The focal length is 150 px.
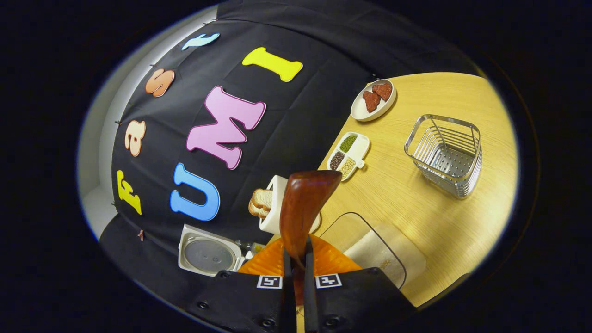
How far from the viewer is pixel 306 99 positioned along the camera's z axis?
594 mm

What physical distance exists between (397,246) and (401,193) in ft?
0.36

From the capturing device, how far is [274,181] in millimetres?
479

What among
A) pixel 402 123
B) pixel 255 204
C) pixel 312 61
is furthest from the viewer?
pixel 312 61

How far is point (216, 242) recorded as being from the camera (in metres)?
0.39

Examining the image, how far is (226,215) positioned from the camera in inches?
28.31

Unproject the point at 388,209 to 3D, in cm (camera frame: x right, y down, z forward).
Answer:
(17.5, 8.7, 23.5)

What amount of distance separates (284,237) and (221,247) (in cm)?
46.4

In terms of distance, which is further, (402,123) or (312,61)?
(312,61)

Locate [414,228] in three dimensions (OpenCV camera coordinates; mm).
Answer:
(187, 106, 161)

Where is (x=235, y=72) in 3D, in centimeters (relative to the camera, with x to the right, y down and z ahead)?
(-28.2, -50.6, 49.5)

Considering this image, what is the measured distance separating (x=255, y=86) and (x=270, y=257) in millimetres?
684

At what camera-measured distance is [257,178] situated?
67.7cm

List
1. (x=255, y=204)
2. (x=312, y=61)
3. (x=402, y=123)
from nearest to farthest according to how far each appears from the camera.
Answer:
(x=402, y=123), (x=255, y=204), (x=312, y=61)

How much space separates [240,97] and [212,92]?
14.5 cm

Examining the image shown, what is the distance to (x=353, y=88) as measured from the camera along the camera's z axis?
2.000 ft

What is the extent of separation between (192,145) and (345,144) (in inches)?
26.22

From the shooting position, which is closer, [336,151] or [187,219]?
[336,151]

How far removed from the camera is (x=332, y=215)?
394 millimetres

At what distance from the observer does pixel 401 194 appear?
220 millimetres

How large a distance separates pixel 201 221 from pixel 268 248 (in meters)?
0.82

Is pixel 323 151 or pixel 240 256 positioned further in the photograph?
pixel 323 151

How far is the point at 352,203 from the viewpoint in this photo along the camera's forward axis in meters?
0.34
